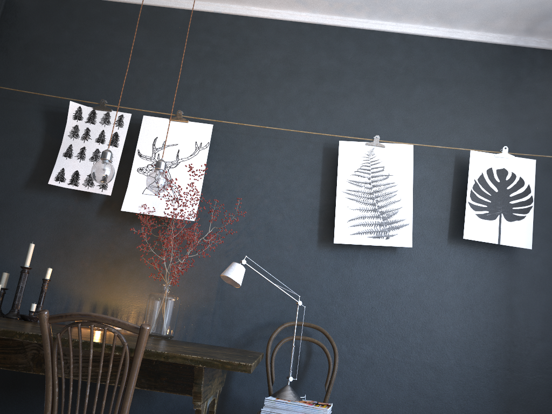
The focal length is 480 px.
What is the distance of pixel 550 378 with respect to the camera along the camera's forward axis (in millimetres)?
2742

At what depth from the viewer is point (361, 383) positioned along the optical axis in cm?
275

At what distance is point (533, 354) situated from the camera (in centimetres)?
277

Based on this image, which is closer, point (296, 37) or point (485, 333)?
point (485, 333)

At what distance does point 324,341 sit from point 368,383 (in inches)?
13.4

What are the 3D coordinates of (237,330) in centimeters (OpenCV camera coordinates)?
(-23, 68, 283)

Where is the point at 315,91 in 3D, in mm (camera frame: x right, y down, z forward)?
(265, -825, 3201)

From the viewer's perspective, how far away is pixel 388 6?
3140 millimetres

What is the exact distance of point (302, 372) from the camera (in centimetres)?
276

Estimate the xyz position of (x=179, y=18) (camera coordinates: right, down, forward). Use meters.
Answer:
(-0.68, -1.38, 3.35)

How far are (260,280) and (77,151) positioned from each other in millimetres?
1407

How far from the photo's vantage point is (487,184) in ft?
9.56

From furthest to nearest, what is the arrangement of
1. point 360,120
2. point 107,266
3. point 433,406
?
point 360,120 → point 107,266 → point 433,406

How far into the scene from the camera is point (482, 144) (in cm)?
309

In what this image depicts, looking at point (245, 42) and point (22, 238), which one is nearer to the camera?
point (22, 238)

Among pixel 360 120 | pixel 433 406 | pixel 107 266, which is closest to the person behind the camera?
pixel 433 406

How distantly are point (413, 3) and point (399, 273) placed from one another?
173cm

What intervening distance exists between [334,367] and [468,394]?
814 millimetres

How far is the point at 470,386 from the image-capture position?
273 cm

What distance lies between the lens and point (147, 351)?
62.8 inches

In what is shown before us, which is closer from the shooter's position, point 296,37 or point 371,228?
point 371,228

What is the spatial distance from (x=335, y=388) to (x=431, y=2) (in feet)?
8.07

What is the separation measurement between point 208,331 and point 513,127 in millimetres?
2341
